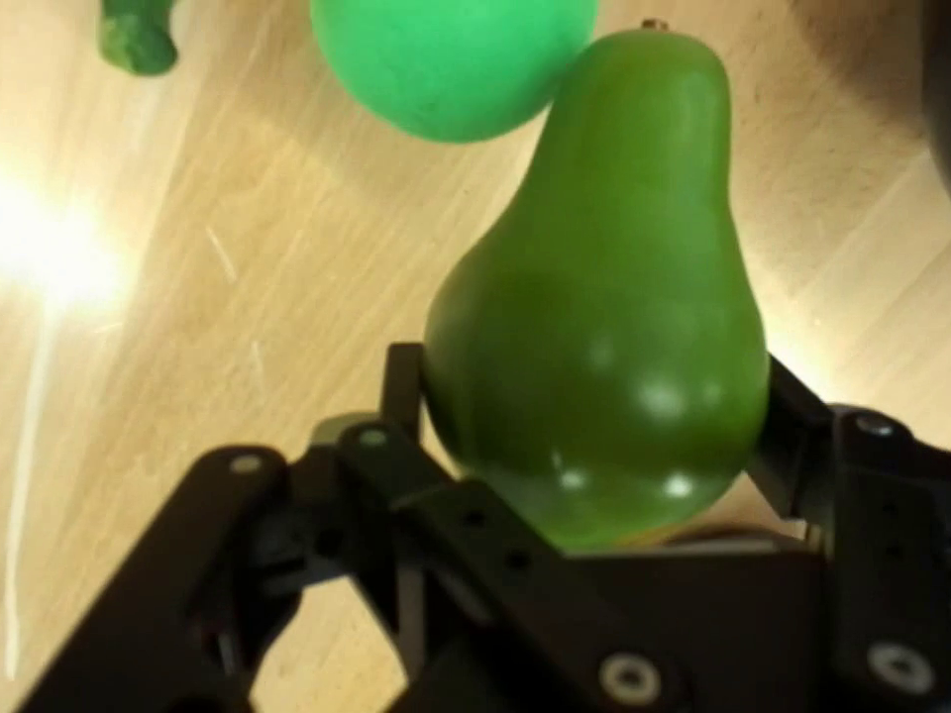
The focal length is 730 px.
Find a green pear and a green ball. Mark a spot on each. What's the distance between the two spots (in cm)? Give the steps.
Green pear: at (624, 288), depth: about 12.4 cm
Green ball: at (453, 63), depth: about 13.6 cm
Gap in the image plane: about 5.2 cm
Depth gap = 13.6 - 12.4 = 1.2 cm
Distance = sqrt(gap in the image plane^2 + depth gap^2) = sqrt(5.2^2 + 1.2^2) = 5.3 cm
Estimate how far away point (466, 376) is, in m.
0.132
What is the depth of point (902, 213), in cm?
25.6
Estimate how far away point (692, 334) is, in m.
0.124
